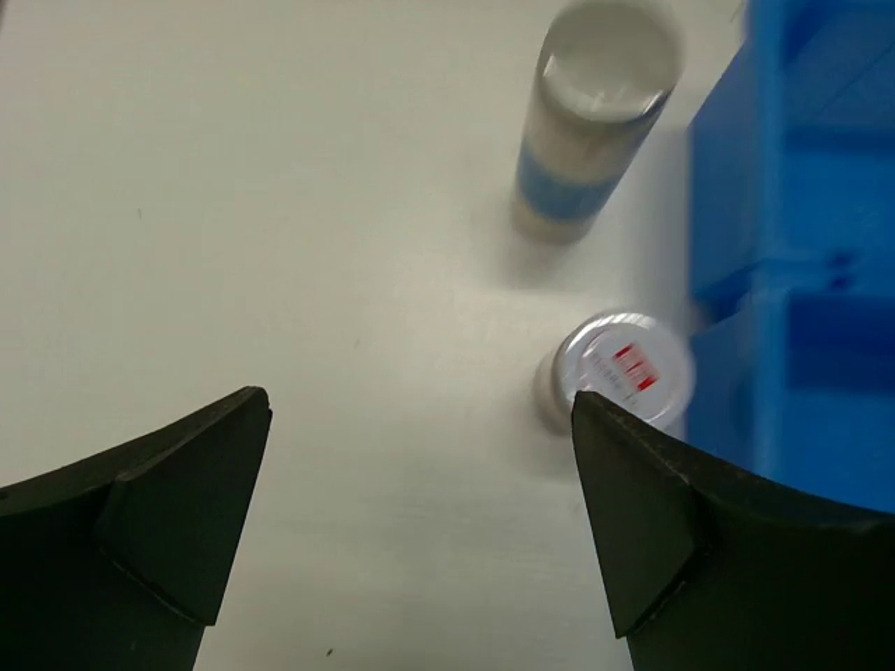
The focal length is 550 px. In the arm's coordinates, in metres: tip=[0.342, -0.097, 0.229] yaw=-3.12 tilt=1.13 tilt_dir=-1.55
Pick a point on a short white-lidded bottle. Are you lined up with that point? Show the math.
Short white-lidded bottle: pixel (621, 371)
Going straight down, the gripper lands at: (427, 445)
Gap right in the image ≈ 0.093 m
Gap up in the image ≈ 0.029 m
Image right, in the arm's axes = (cos(yaw), sin(yaw)) = (cos(-3.12), sin(-3.12)) = (-1.000, -0.022)
Image up, in the arm's axes = (-sin(yaw), cos(yaw)) = (0.022, -1.000)
Move = gap right × image right + gap up × image up = 0.093 × (-1.000, -0.022) + 0.029 × (0.022, -1.000) = (-0.092, -0.031) m
New position = tip + move = (0.342, -0.097) + (-0.092, -0.031) = (0.250, -0.128) m
Length of the move = √((-0.092)² + (-0.031)²) = 0.097 m
Lined up (within 0.02 m)? 0.097 ≥ 0.02, so no
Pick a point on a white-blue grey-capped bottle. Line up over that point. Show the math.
White-blue grey-capped bottle: pixel (593, 118)
Going straight down, the gripper lands at: (427, 445)
Gap right in the image ≈ 0.069 m
Gap up in the image ≈ 0.124 m
Image right, in the arm's axes = (cos(yaw), sin(yaw)) = (cos(-3.12), sin(-3.12)) = (-1.000, -0.022)
Image up, in the arm's axes = (-sin(yaw), cos(yaw)) = (0.022, -1.000)
Move = gap right × image right + gap up × image up = 0.069 × (-1.000, -0.022) + 0.124 × (0.022, -1.000) = (-0.066, -0.126) m
New position = tip + move = (0.342, -0.097) + (-0.066, -0.126) = (0.276, -0.223) m
Length of the move = √((-0.066)² + (-0.126)²) = 0.142 m
Lined up before the move (within 0.02 m)? 0.142 ≥ 0.02, so no
